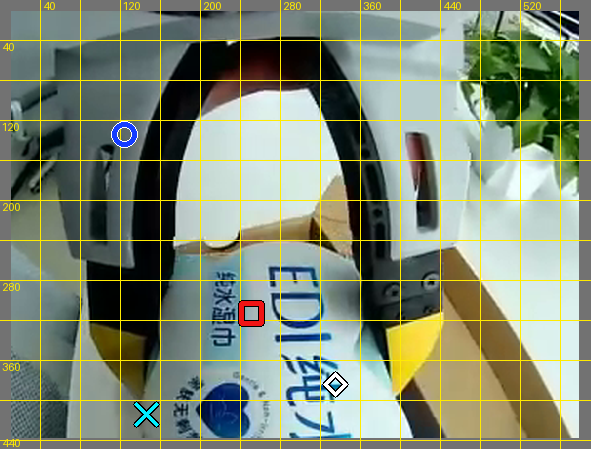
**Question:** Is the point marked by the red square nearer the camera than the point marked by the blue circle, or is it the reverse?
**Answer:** the point marked by the blue circle

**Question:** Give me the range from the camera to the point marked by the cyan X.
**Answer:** 7.2cm

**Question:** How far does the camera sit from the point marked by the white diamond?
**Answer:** 7.8cm

